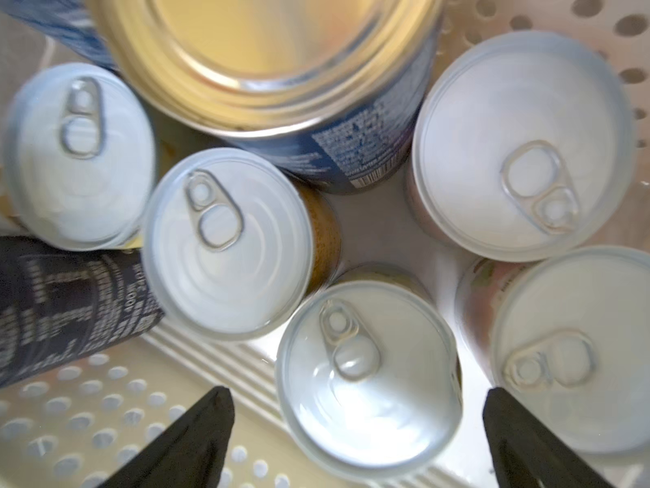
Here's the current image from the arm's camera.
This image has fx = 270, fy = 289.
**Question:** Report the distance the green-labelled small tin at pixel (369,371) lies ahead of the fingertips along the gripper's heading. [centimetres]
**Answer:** 1.3 cm

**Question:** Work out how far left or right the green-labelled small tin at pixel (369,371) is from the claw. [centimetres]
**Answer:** Right by 0.6 cm

